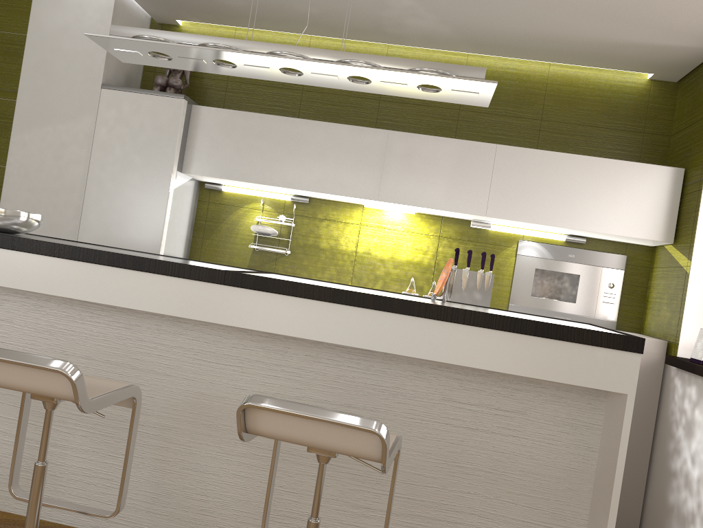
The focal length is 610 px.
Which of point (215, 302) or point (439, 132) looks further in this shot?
point (439, 132)

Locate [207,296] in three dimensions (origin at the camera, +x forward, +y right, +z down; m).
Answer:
(2.22, -0.53, 0.12)

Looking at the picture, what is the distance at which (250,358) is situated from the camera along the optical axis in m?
2.41

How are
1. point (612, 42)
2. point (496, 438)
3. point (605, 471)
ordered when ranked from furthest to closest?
point (612, 42)
point (496, 438)
point (605, 471)

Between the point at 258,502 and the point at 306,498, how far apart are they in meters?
0.19

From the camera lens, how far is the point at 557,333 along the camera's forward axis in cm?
207

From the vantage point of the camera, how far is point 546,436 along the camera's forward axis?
7.46ft

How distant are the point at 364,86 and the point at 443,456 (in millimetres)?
1542

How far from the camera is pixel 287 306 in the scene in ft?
7.18

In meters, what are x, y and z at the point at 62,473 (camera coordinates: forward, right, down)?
(2.49, -1.18, 0.85)

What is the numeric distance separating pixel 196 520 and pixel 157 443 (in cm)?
34

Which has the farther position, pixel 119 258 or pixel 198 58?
pixel 198 58

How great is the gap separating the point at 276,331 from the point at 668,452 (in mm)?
2262

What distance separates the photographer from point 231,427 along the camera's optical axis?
241 cm

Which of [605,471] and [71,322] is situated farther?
[71,322]

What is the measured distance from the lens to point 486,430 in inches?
90.6

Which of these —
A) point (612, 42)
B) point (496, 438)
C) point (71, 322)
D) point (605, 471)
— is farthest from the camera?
point (612, 42)

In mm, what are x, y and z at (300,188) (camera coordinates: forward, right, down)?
(3702, -311, -461)

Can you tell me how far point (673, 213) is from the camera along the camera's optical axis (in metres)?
3.46

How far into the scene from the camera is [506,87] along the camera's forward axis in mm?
3908

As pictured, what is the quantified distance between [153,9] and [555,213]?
9.33 feet

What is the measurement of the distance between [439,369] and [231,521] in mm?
1018

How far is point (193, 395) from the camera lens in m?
2.43
